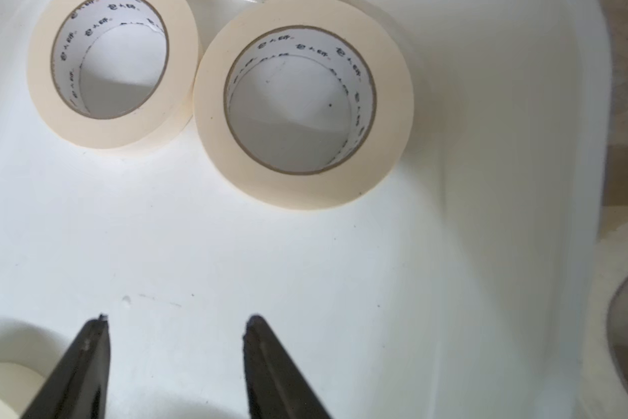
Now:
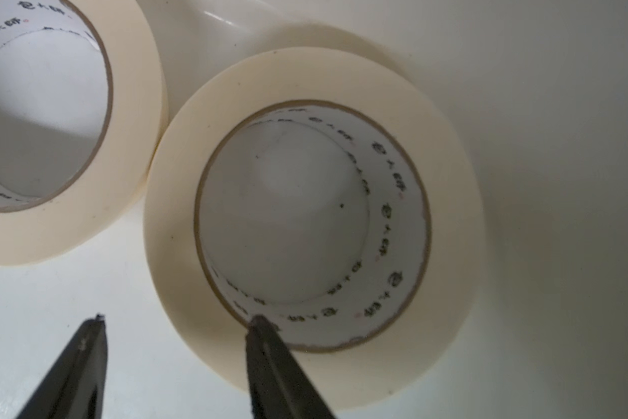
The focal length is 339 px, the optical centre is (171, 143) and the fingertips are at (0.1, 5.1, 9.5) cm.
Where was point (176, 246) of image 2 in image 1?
[214, 123]
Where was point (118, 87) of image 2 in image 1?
[172, 38]
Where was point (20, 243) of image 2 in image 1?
[119, 134]
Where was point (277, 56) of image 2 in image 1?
[265, 4]
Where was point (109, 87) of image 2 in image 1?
[166, 40]
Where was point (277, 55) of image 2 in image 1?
[265, 3]
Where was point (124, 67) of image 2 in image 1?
[174, 27]
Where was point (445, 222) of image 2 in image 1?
[386, 86]
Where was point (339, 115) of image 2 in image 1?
[310, 34]
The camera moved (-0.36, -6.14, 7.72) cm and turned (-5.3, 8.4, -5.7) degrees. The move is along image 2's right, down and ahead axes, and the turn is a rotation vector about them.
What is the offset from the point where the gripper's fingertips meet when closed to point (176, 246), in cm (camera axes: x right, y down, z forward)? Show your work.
In image 1: (214, 123)
Lens distortion: small
With the camera's turn undone = (214, 123) rotated by (5.3, -8.4, 5.7) degrees = (168, 93)
Parallax in y = 93 − 246 = -153 px
Pixels from centre = 93 − 143 = -50 px
Depth = (focal length × move down − pixels from centre × move ahead) ÷ parallax = (339 × (-6.14) − (-50) × 7.72) ÷ (-153) = (-2081.46 − (-386)) ÷ (-153) = -1695.46 ÷ (-153) = 11.1 cm
Right of the camera ≈ 0.2 cm
Down from the camera ≈ 3.1 cm
Offset = (right, down, depth) − fingertips = (0.2, 3.1, 11.1) − (0.1, 5.1, 9.5) = (0.1, -2.0, 1.6) cm
Between the fingers? no
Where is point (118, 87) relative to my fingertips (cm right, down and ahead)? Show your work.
In image 1: (172, 38)
Lens distortion: small, but non-square pixels can throw off triangulation
Depth ≈ 12.3 cm
Right of the camera = (x − centre x) × depth ÷ focal length = (118 − 171) × 12.3 ÷ 339 = -1.9 cm
Down from the camera = (y − centre y) × depth ÷ focal length = (87 − 143) × 12.3 ÷ 339 = -2.0 cm
Offset = (right, down, depth) − fingertips = (-1.9, -2.0, 12.3) − (0.1, 5.1, 9.5) = (-2.0, -7.1, 2.8) cm
Between the fingers? no
